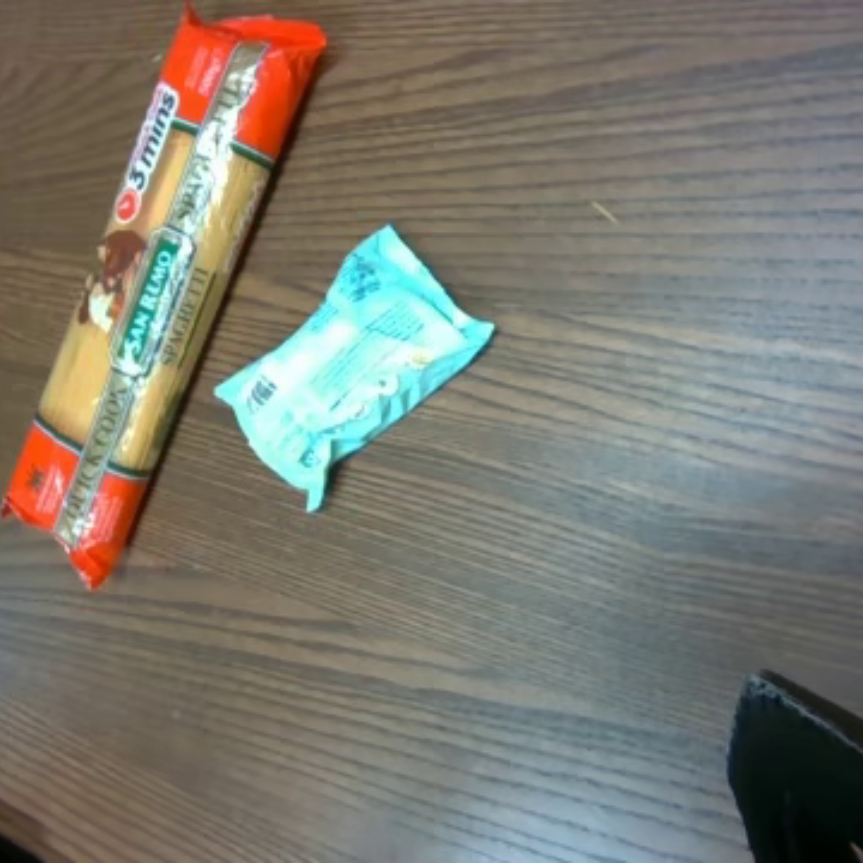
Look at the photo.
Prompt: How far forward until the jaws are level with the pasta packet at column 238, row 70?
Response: Around 352 millimetres

